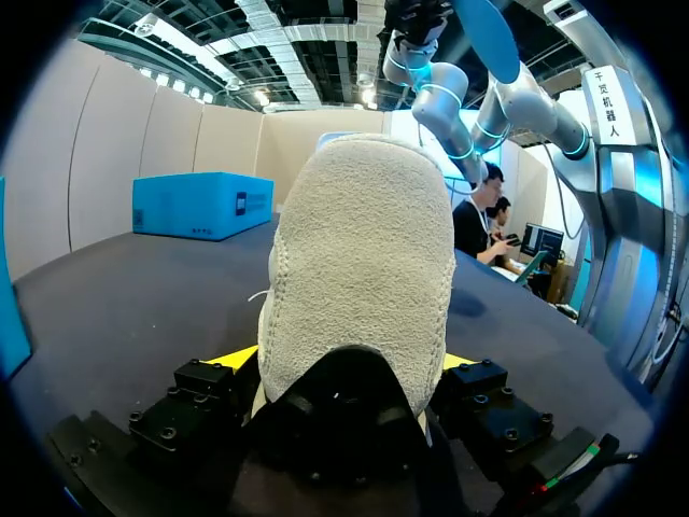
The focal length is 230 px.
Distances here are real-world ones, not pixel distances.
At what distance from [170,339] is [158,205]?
0.43m

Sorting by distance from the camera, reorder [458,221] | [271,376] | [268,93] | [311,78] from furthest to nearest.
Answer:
[268,93]
[311,78]
[458,221]
[271,376]

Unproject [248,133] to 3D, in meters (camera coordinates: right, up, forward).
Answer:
(-1.152, 1.603, 2.287)

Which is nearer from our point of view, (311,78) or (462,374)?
(462,374)

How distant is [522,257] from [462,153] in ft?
7.68

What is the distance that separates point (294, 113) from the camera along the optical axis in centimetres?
224.5

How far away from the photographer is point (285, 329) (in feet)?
0.23

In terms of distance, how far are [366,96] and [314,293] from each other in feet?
19.87

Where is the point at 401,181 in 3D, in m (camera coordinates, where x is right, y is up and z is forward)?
(0.020, 0.028, 0.073)

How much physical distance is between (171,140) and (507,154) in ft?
11.35

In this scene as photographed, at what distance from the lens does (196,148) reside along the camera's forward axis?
189.6cm

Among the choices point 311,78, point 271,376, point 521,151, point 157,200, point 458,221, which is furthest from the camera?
point 311,78

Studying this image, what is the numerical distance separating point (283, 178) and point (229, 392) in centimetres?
271.2

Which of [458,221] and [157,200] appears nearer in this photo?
[157,200]

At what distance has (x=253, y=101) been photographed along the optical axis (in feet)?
14.49

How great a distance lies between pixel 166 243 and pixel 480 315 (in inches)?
21.47

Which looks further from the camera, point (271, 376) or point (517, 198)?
point (517, 198)

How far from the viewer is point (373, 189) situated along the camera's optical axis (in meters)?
0.07

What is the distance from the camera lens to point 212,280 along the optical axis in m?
0.24

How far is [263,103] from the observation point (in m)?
4.53

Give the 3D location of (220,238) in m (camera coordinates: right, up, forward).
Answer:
(-0.251, 0.052, 0.419)

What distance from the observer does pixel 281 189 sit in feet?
8.27

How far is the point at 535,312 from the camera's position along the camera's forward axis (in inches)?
9.91
